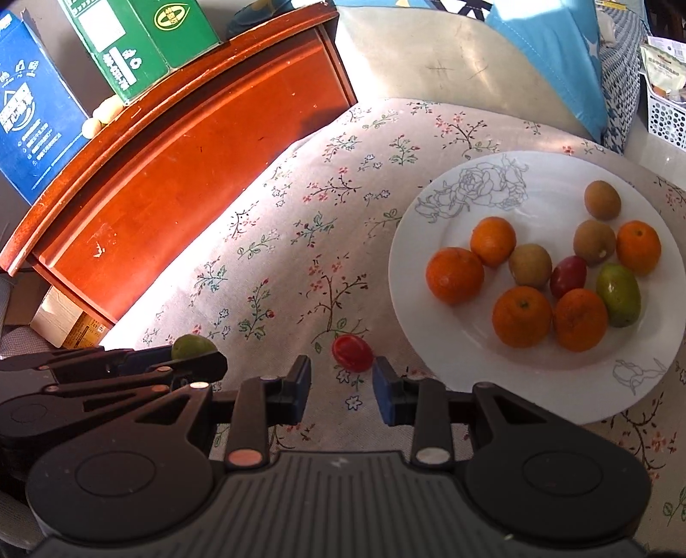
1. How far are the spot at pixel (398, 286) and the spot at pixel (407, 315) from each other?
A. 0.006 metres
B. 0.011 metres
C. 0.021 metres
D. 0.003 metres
C
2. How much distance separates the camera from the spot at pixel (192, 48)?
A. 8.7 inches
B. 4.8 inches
A
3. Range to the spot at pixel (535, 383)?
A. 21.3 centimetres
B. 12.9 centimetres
B
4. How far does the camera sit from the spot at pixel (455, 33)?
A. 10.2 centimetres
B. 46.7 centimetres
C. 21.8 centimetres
C
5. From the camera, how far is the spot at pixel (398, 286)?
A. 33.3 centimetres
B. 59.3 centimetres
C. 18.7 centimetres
C
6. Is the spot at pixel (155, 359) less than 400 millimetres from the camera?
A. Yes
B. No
A
